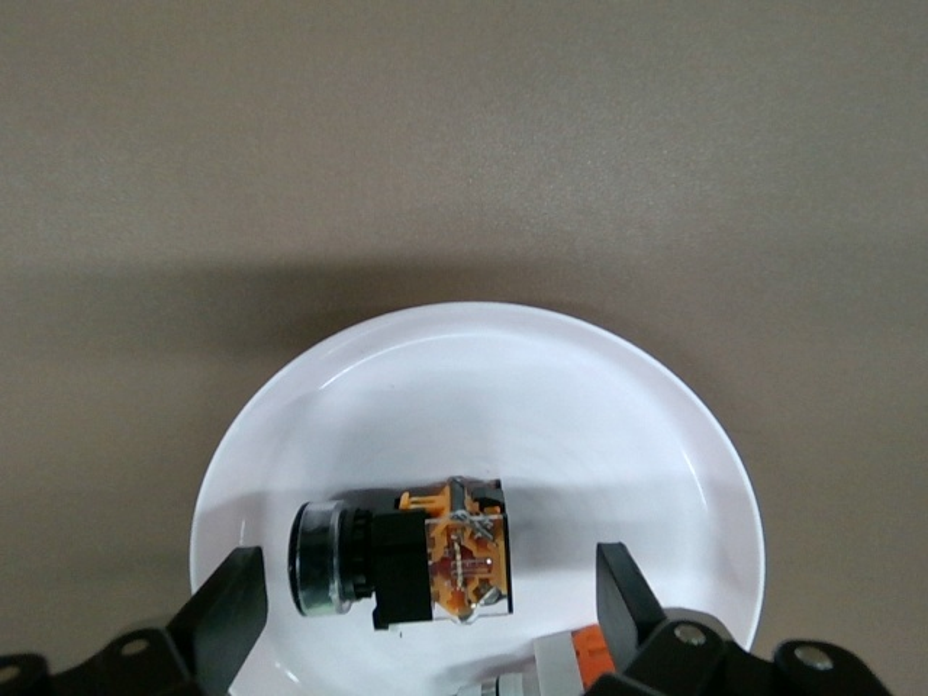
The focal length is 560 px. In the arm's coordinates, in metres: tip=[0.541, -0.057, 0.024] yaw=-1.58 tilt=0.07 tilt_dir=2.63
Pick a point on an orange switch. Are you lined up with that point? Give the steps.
Orange switch: at (413, 560)
Spot straight below the gripper: (431, 548)
Offset right in the picture ≈ -0.005 m
Offset up in the picture ≈ -0.003 m
Picture right, in the arm's axes = (cos(yaw), sin(yaw)) = (cos(-1.58), sin(-1.58)) = (-0.009, -1.000)
Picture up, in the arm's axes = (-sin(yaw), cos(yaw)) = (1.000, -0.009)
Move = offset right × picture right + offset up × picture up = -0.005 × (-0.009, -1.000) + (-0.003) × (1.000, -0.009) = (-0.003, 0.005) m
New position = tip + move = (0.541, -0.057) + (-0.003, 0.005) = (0.538, -0.052) m
Distance to move = √((-0.003)² + 0.005²) = 0.006 m
Lined up (within 0.02 m)? 0.006 < 0.02, so yes
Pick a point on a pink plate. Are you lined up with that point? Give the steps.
Pink plate: at (506, 392)
Spot straight below the gripper: (431, 548)
Offset right in the picture ≈ 0.024 m
Offset up in the picture ≈ 0.041 m
Picture right, in the arm's axes = (cos(yaw), sin(yaw)) = (cos(-1.58), sin(-1.58)) = (-0.009, -1.000)
Picture up, in the arm's axes = (-sin(yaw), cos(yaw)) = (1.000, -0.009)
Move = offset right × picture right + offset up × picture up = 0.024 × (-0.009, -1.000) + 0.041 × (1.000, -0.009) = (0.041, -0.024) m
New position = tip + move = (0.541, -0.057) + (0.041, -0.024) = (0.582, -0.081) m
Distance to move = √(0.041² + (-0.024)²) = 0.048 m
Lined up (within 0.02 m)? 0.048 ≥ 0.02, so no
